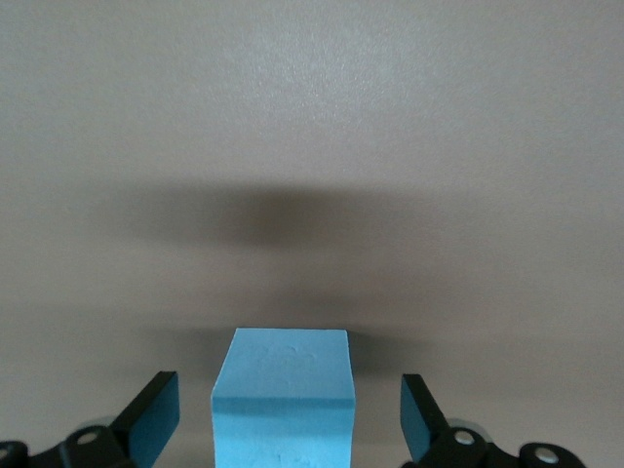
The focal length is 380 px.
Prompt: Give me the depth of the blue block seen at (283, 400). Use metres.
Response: Maybe 0.146m.

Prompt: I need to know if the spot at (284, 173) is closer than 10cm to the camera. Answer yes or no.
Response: no

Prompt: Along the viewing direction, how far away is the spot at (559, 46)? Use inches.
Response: Estimated at 6.6in.

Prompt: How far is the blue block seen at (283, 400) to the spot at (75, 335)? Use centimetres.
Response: Close to 13.3cm.

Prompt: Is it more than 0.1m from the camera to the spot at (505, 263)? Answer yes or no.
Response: yes

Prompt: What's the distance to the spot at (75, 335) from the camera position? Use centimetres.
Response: Estimated at 20.6cm.

